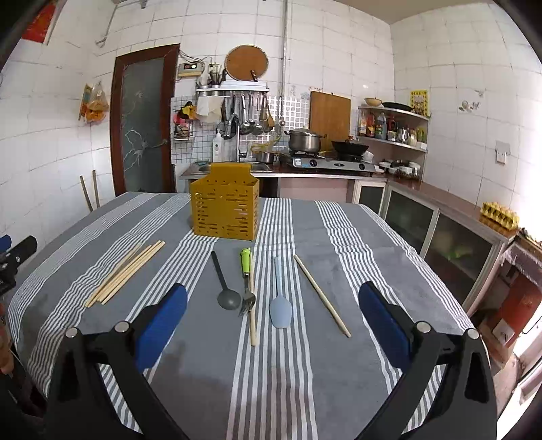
**Question:** Before I do anything, I need to know how wide the pot is. A rough figure will do.
**Answer:** 9in

**Question:** Next, the distance between the green-handled fork at (246, 281) and the yellow perforated utensil holder at (224, 210). A rough figure will do.
**Answer:** 7in

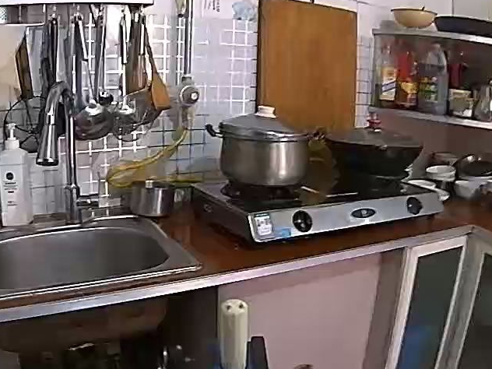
**Question:** Next, the distance between the pot at (264, 149) and the gas stove at (318, 208). A rough figure will do.
**Answer:** 8in

